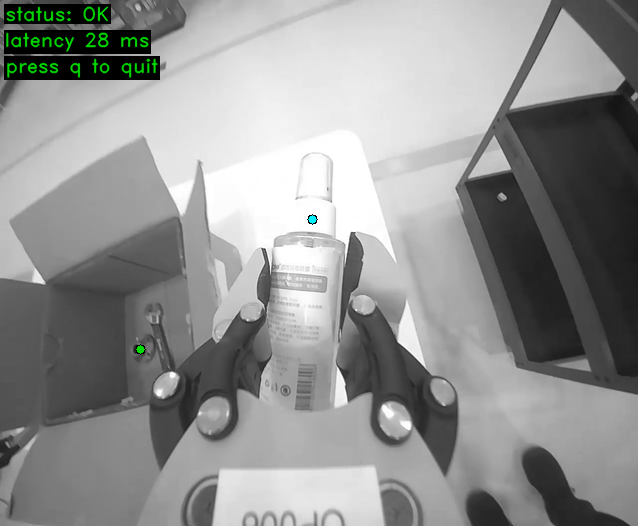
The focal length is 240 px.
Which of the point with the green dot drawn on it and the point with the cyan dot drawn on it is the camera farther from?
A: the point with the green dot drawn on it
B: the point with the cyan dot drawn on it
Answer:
A
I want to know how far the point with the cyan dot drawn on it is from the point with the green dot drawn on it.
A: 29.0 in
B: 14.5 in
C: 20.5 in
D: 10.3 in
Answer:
C
